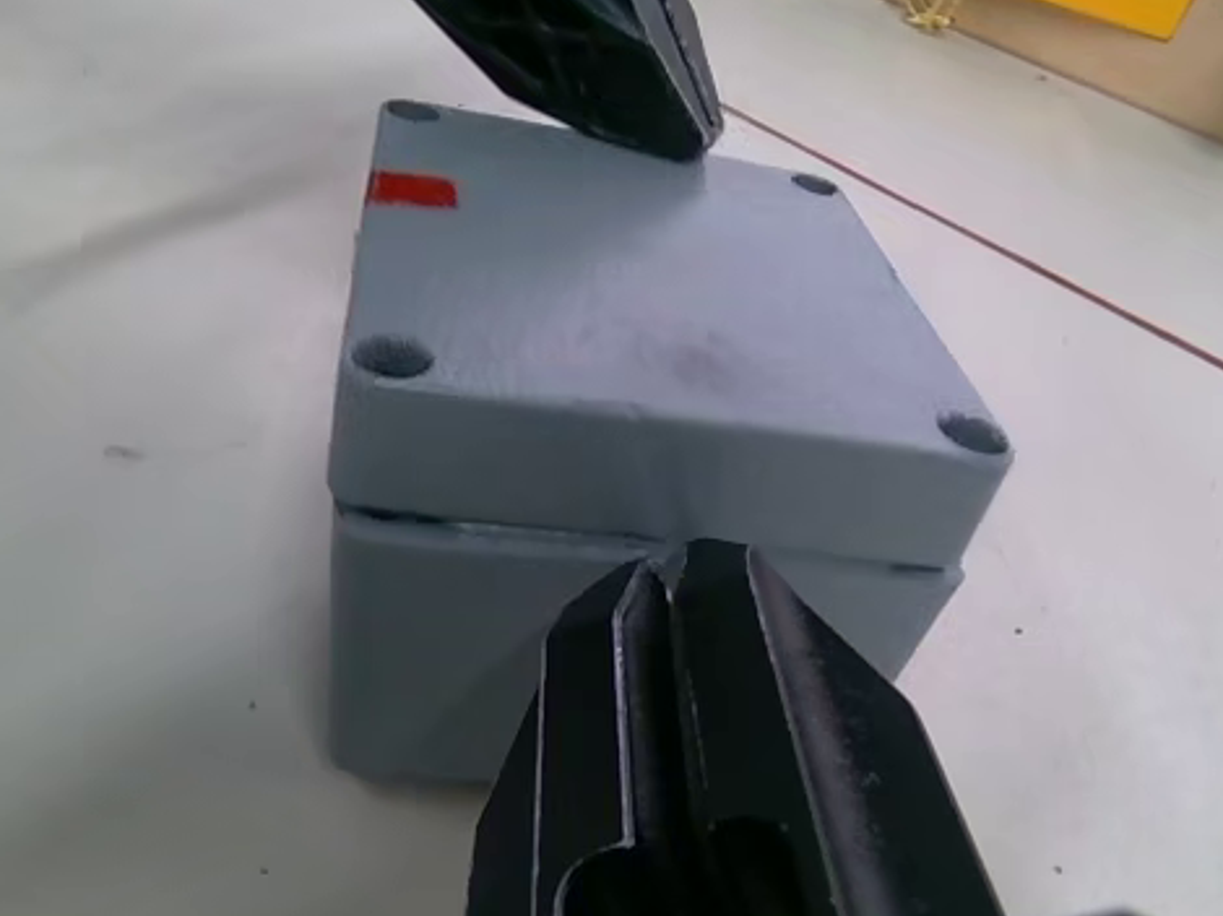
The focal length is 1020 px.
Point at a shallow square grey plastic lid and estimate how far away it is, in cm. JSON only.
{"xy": [610, 342], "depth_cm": 10.1}
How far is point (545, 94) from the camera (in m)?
0.145
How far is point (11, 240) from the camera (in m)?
0.173
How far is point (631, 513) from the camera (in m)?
0.097
